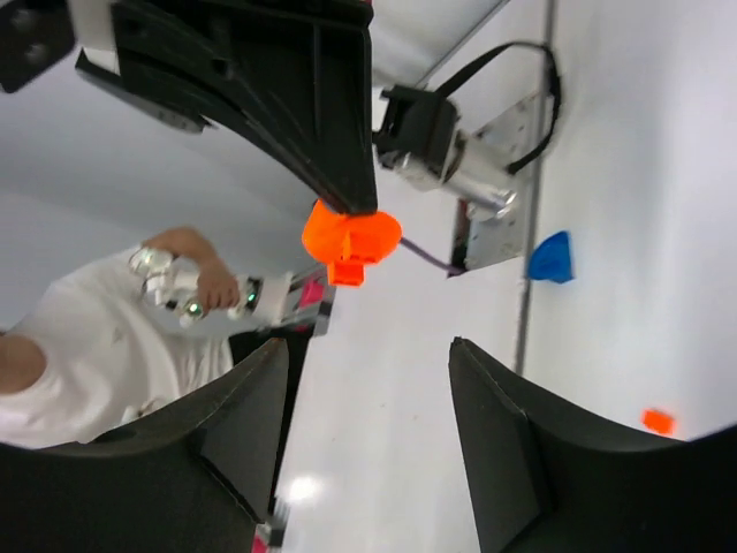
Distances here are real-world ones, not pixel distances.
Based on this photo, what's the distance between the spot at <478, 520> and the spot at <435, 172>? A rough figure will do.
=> Roughly 38 cm
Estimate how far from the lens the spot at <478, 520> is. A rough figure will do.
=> Roughly 11 cm
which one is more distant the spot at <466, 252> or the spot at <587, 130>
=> The spot at <466, 252>
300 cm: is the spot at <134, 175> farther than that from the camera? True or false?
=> False
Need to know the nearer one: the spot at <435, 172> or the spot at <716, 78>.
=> The spot at <716, 78>
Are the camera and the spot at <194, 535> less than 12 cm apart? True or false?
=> True
